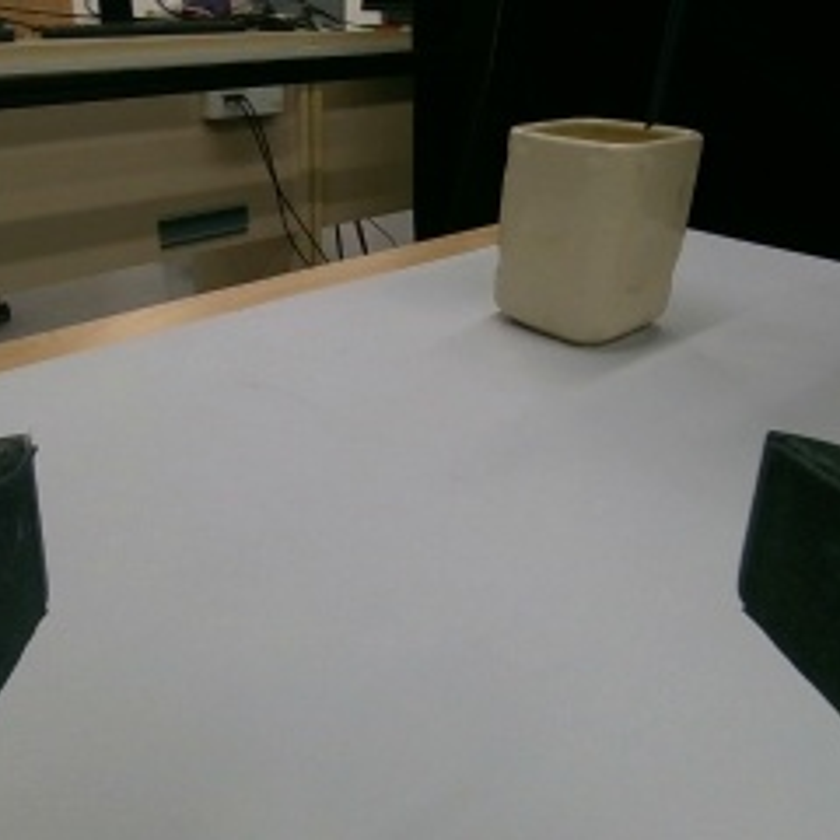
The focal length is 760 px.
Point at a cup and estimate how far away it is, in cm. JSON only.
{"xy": [600, 173], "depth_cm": 37.0}
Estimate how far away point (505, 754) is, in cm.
19.4
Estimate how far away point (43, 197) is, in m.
1.385
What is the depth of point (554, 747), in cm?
19.5
